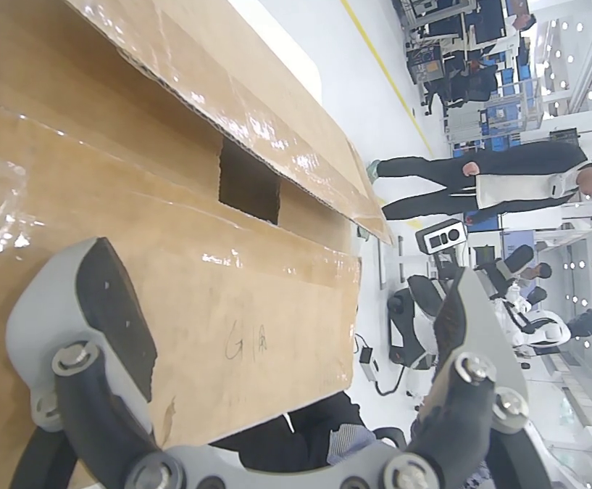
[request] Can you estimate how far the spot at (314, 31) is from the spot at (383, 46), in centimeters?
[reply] Roughly 182.3 centimeters.
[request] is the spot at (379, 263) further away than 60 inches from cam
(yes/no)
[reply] yes
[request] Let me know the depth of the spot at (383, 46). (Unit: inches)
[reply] 144.3 inches from the camera.
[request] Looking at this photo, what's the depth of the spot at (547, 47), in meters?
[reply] The depth is 6.547 meters.
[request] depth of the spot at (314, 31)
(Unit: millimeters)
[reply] The spot at (314, 31) sits about 2207 millimeters away.
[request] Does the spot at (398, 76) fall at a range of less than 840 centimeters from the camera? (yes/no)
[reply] yes
